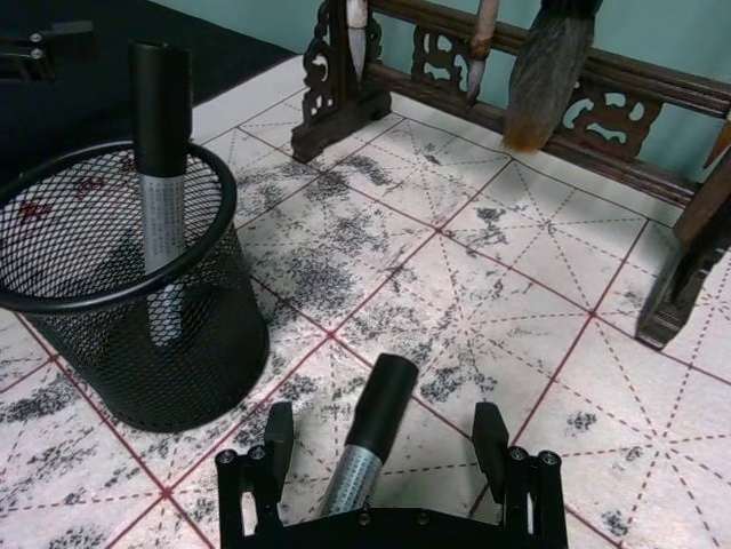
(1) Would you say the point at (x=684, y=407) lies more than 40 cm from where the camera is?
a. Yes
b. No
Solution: b
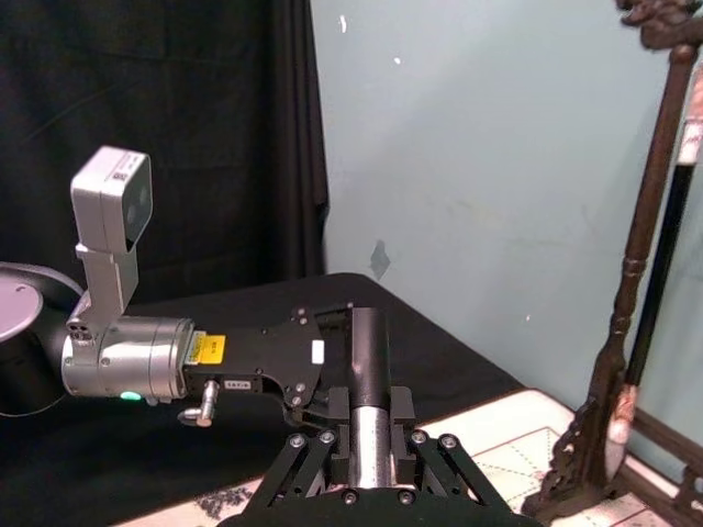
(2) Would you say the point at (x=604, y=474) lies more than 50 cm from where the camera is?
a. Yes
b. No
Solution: b
